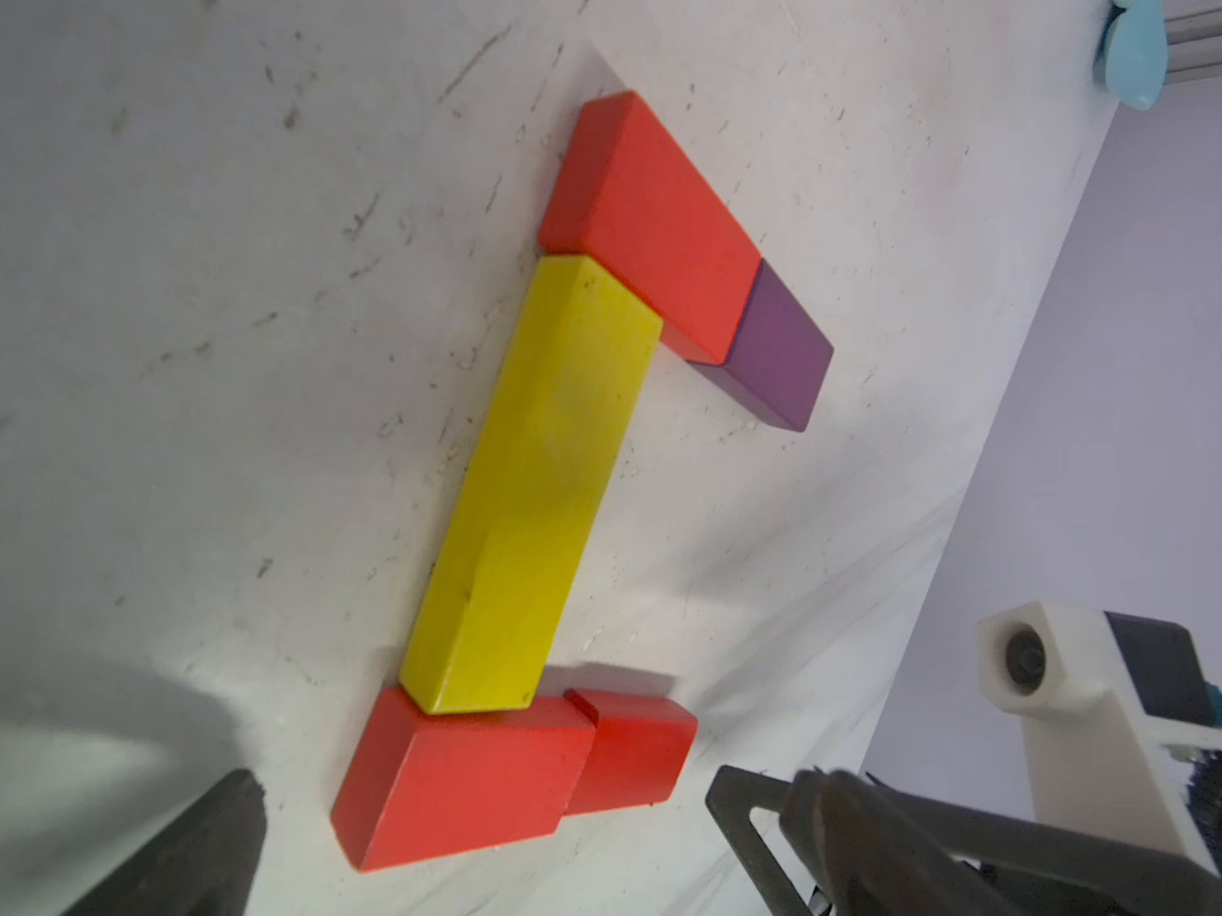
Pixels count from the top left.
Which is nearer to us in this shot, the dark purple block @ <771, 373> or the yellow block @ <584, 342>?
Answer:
yellow block
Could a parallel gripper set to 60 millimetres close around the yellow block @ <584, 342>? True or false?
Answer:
true
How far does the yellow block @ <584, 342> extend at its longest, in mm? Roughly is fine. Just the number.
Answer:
88
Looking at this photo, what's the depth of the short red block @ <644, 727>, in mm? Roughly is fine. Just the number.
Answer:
168
